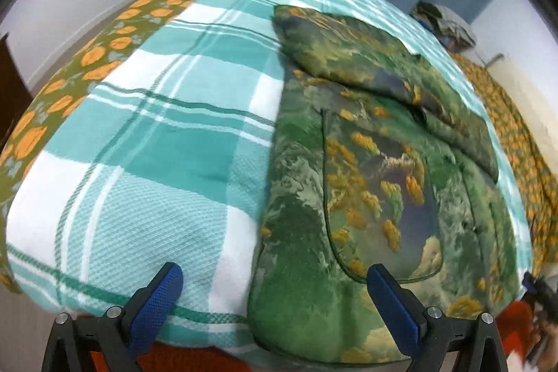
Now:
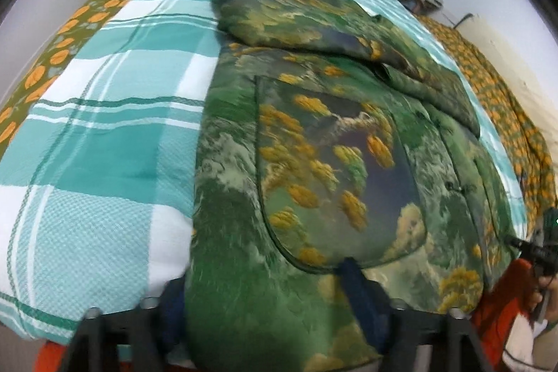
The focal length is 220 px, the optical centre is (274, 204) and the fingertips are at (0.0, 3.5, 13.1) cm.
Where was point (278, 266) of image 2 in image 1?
[335, 272]
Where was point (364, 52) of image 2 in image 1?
[408, 96]
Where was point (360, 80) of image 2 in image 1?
[402, 122]
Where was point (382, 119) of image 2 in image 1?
[418, 161]
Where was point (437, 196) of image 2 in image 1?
[454, 233]
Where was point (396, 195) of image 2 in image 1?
[423, 227]
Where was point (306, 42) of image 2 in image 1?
[360, 80]
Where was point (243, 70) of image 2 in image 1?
[311, 101]
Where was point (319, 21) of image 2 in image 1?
[372, 61]
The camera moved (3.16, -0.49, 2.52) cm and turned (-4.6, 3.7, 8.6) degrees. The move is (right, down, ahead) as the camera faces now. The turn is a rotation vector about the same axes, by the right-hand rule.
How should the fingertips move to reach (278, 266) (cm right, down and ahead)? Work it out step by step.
Same point in image 1: (335, 272)
Lens distortion: too large to triangulate
Depth by eye: about 10.5 cm
Right of the camera = (x - centre x) * depth / focal length = (278 - 274) * 10.5 / 220 = 0.2 cm
Down from the camera = (y - centre y) * depth / focal length = (266 - 204) * 10.5 / 220 = 3.0 cm
From the fingertips = (right, down, depth) - fingertips = (0.2, 3.0, 10.5) - (0.0, 3.5, 13.1) = (0.2, -0.5, -2.6) cm
Between the fingers? maybe
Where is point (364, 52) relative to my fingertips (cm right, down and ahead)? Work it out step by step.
Same point in image 1: (408, 96)
Lens distortion: too large to triangulate
Depth by eye: about 20.6 cm
Right of the camera: about 11.2 cm
Down from the camera: about -18.7 cm
From the fingertips = (right, down, depth) - fingertips = (11.2, -18.7, 20.6) - (0.0, 3.5, 13.1) = (11.2, -22.2, 7.5) cm
Between the fingers? no
